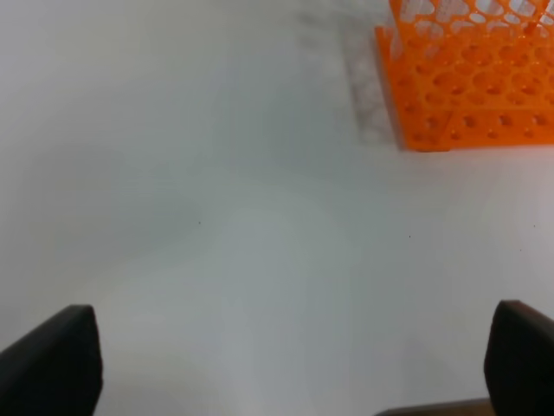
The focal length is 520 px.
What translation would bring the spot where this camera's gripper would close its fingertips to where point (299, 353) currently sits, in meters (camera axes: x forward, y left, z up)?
(0.192, -0.007, -0.056)

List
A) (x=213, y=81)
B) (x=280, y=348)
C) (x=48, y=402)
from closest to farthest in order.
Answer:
(x=48, y=402) < (x=280, y=348) < (x=213, y=81)

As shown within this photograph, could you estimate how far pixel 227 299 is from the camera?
0.333 m

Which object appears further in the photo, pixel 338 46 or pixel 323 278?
pixel 338 46

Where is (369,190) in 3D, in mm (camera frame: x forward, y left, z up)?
(392, -65, 14)

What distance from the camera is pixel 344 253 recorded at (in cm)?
35.9

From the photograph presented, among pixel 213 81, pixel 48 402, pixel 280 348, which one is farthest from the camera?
pixel 213 81

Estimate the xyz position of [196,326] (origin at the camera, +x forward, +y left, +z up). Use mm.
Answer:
(322, 52, -71)

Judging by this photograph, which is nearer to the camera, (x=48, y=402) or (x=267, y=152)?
(x=48, y=402)

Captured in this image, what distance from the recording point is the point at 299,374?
0.309 m

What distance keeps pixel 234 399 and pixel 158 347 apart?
5.4cm

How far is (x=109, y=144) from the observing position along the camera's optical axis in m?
0.399

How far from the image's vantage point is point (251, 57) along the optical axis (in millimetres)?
467

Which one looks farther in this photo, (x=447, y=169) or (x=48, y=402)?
(x=447, y=169)

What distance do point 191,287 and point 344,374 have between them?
0.356 ft

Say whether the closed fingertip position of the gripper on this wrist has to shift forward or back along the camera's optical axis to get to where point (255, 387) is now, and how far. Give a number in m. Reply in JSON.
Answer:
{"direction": "forward", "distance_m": 0.180}

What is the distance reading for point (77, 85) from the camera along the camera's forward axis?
0.434 metres

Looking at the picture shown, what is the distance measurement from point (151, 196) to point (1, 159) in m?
0.114

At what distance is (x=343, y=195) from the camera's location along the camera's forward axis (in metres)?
0.387

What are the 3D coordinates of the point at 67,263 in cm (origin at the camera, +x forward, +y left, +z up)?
(34.0, 13.8, -3.4)

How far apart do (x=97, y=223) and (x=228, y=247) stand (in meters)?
0.091

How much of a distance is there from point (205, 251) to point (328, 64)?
21.7cm

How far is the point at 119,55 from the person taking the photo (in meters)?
0.456

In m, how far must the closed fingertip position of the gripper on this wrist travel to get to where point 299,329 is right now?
0.206

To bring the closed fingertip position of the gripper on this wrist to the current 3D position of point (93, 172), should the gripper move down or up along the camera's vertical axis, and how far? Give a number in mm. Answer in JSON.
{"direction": "up", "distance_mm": 57}

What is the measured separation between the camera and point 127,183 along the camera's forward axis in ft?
1.243

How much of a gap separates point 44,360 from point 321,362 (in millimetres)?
238
